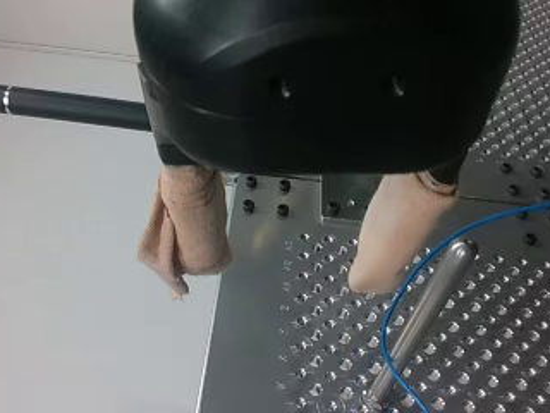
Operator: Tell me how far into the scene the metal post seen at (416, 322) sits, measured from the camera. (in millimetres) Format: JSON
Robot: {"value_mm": 266}
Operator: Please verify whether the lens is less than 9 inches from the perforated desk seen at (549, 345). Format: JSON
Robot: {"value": false}
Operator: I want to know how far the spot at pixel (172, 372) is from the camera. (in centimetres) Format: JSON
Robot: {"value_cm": 110.0}
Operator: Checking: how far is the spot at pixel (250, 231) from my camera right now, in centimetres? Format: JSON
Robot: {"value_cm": 42.6}
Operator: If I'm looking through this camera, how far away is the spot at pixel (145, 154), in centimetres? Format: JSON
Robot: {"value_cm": 155.2}
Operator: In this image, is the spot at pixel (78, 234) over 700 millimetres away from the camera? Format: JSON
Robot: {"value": true}
